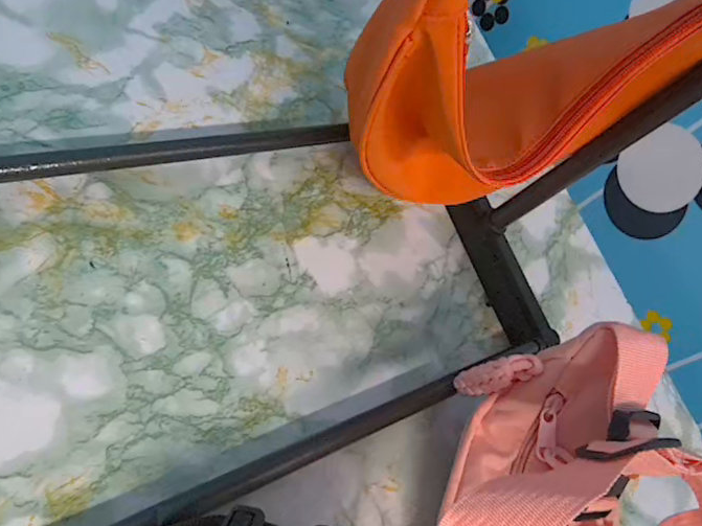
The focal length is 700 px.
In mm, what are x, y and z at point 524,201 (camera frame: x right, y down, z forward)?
(125, -43, 543)

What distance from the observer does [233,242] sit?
0.44 m

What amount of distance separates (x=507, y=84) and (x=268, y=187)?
166 mm

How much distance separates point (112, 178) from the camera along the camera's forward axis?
1.338ft

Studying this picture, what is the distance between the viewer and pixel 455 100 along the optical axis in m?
0.40

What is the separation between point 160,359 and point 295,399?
87mm

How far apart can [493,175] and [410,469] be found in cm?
17.8

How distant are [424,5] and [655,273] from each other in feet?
1.48

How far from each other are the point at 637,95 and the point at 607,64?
32 mm

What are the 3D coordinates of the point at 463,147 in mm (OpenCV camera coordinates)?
(62, -61, 413)

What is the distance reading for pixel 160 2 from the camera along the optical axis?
0.49 m

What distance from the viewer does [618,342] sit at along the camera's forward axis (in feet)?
1.30

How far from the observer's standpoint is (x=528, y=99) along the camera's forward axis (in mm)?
459

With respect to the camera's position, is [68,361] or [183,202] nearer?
[68,361]

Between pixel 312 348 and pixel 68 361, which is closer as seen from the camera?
pixel 68 361

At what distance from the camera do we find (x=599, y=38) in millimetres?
459

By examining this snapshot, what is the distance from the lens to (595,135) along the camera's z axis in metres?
0.49

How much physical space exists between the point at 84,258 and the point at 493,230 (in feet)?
1.05

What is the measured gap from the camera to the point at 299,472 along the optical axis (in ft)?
1.31

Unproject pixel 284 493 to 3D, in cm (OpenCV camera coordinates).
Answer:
(-3.8, 12.0, 38.7)
